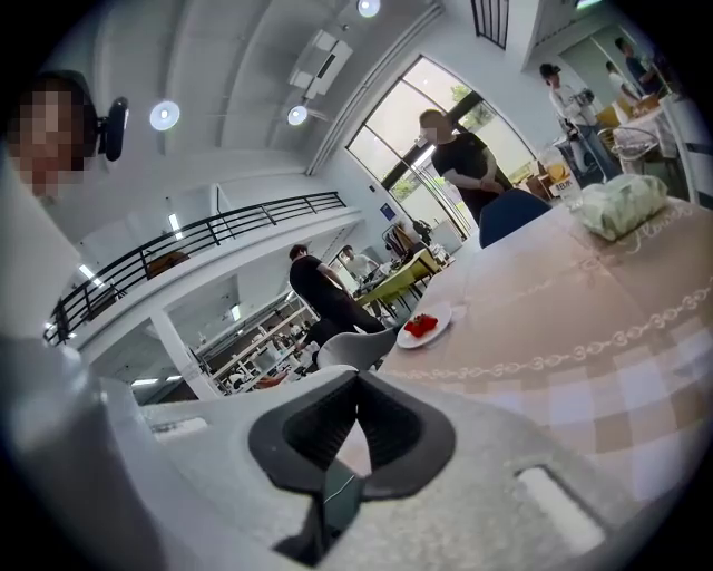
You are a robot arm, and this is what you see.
Question: What depth would a depth sensor at the camera report for the point at (x=420, y=264) in centimeters?
Answer: 194 centimeters

Question: What depth would a depth sensor at the camera report for the point at (x=275, y=359) in centimeters?
Answer: 228 centimeters

Question: What depth would a depth sensor at the camera report for the point at (x=274, y=231) in centimeters?
Answer: 305 centimeters

Question: What depth would a depth sensor at the camera report for the point at (x=329, y=129) in centimeters?
Answer: 367 centimeters

Question: What depth would a depth sensor at the camera report for the point at (x=255, y=153) in centimeters?
Answer: 363 centimeters

Question: What depth would a depth sensor at the camera report for the point at (x=256, y=201) in centimeters?
Answer: 336 centimeters

